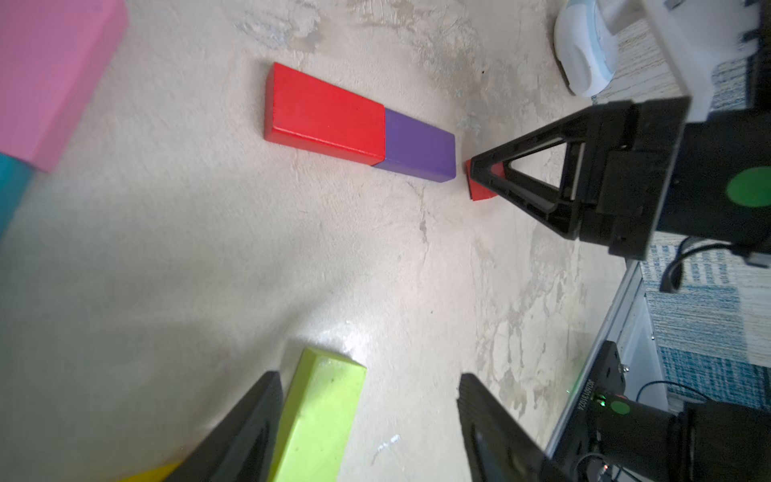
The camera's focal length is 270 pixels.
Edge to edge, the purple block located at (419, 146) spans 1.2 inches.
The image puts the red block located at (322, 119) at a depth of 4.9 inches.
Looking at the lime green block located at (327, 382) and the purple block located at (419, 146), the one further back is the purple block.
